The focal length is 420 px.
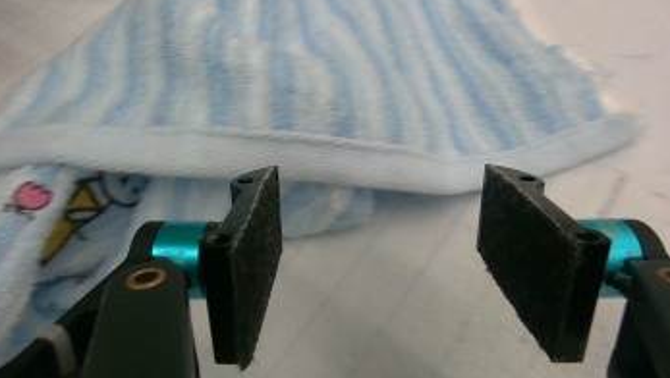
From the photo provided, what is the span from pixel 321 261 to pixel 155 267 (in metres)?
0.079

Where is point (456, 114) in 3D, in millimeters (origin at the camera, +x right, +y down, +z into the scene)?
(50, -31, 173)

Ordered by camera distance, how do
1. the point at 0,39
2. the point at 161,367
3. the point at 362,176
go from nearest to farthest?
the point at 161,367, the point at 362,176, the point at 0,39

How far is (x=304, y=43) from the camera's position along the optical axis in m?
0.200

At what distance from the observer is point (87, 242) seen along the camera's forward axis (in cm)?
15.6

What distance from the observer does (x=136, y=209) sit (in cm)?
16.0

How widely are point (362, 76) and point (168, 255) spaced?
13.5 cm

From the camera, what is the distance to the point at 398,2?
22.3 centimetres

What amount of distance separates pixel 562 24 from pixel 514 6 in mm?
25

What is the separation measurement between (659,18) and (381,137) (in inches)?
5.64

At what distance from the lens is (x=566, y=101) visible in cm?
16.8

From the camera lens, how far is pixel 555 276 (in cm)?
7.2

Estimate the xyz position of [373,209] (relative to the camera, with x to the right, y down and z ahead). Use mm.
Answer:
(14, 7, 153)

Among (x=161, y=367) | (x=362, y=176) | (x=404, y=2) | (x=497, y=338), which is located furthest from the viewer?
(x=404, y=2)

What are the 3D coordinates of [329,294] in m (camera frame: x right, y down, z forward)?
(-0.002, 0.034, 0.137)

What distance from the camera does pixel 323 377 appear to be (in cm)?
12.3

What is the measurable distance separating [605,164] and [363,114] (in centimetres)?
9.1

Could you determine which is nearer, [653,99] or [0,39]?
[653,99]

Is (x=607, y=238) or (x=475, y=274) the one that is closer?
(x=607, y=238)

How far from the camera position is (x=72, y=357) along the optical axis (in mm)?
63

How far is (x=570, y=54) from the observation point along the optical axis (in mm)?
183

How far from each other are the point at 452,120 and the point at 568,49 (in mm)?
67
